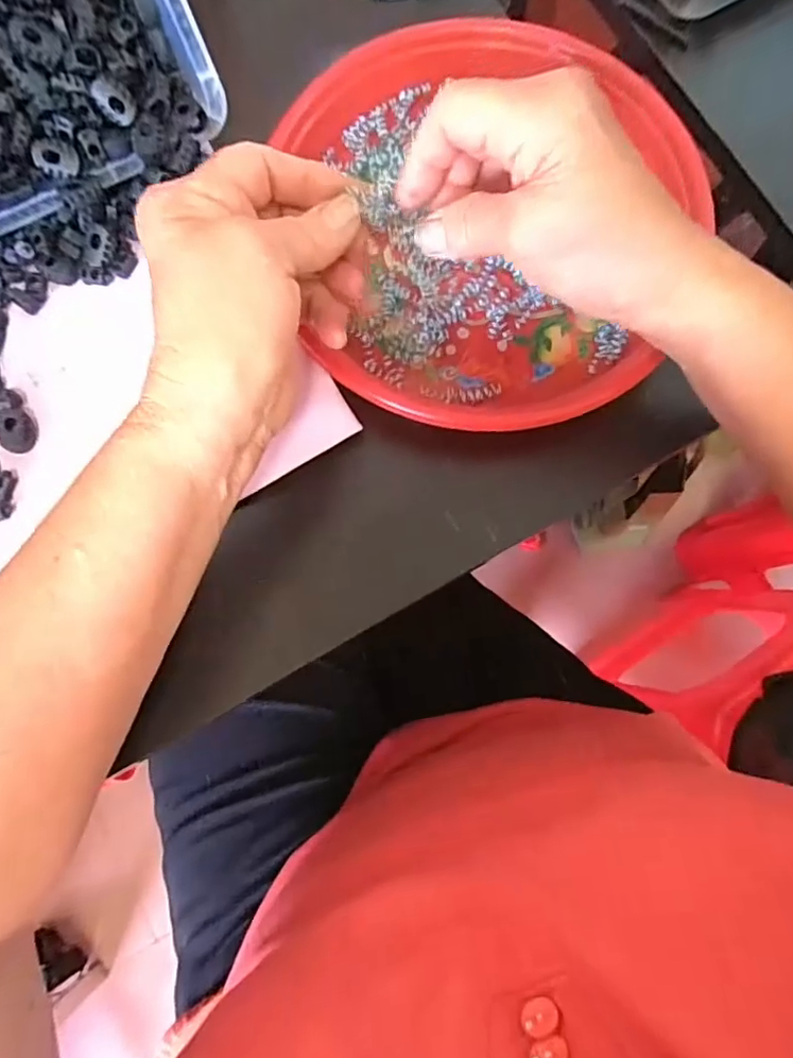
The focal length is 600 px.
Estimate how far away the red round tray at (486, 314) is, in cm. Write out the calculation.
Endpoints: (273, 147), (697, 147)
Real span ≈ 23.4 cm
Span in pixels = 697 - 273 = 424 px
Depth = focal length * real span / span in pixels = 600 * 23.4 / 424 = 33.1 cm
